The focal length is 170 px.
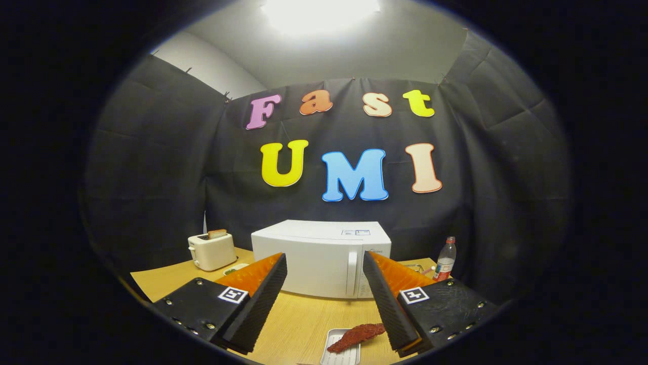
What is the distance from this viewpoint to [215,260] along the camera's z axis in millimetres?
504

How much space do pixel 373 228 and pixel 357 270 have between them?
0.181 meters

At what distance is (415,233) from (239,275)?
77.0 cm

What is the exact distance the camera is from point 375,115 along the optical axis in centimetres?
87.7

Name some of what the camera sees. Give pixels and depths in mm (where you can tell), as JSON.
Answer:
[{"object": "cream toaster", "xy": [211, 251], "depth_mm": 497}, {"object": "wooden table", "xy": [296, 320]}, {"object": "plastic bottle", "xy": [445, 260], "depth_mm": 366}, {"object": "small dish", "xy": [235, 268]}, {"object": "white microwave", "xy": [321, 256], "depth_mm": 390}, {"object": "vertical handle", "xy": [350, 274], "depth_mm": 362}]

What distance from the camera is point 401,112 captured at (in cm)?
85.1

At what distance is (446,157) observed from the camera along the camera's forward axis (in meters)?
0.704

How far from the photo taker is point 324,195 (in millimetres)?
857

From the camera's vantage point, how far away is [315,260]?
0.392m

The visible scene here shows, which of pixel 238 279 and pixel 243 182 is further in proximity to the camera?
pixel 243 182

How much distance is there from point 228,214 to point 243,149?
0.499 metres

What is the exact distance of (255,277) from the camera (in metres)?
0.094

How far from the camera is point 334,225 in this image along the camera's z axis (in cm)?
58.1

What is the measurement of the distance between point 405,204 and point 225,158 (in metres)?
1.143

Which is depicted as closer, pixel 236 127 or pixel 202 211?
pixel 202 211

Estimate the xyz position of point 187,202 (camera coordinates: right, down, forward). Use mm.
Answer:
(-900, 98, 763)

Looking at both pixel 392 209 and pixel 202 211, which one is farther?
pixel 202 211

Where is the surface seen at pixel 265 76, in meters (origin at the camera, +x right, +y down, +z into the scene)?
(-1.075, -2.164, 2.013)
